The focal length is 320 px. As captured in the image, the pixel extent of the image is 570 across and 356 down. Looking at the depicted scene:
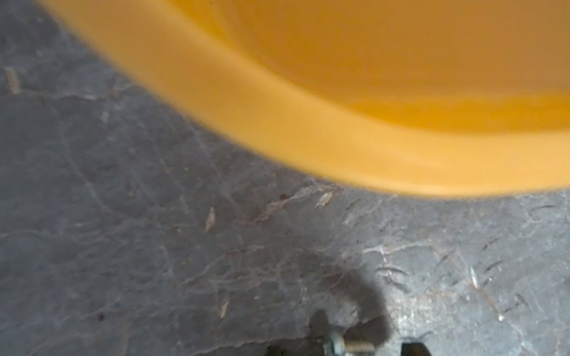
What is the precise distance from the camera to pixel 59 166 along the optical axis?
0.088 metres

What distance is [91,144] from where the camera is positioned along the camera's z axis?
88mm

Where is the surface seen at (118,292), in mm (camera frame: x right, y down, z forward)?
(-43, 28, 92)

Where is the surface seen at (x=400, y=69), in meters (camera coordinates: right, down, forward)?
(0.035, -0.030, 0.089)

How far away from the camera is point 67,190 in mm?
89

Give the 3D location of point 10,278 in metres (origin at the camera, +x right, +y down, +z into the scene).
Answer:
(-0.066, 0.023, 0.090)

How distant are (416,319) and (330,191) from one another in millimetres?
51

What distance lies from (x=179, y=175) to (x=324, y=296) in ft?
0.174

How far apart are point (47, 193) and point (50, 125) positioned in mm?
15

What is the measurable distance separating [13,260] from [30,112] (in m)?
0.034

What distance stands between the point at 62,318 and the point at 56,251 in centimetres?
1.7

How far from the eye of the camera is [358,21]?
3.44 inches

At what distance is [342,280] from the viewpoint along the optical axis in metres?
0.096

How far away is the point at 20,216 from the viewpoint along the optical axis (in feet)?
0.291

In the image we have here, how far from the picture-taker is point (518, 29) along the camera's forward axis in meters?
0.090

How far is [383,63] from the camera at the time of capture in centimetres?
8.9

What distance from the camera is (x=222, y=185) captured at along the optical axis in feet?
0.299

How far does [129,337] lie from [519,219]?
12.7 cm
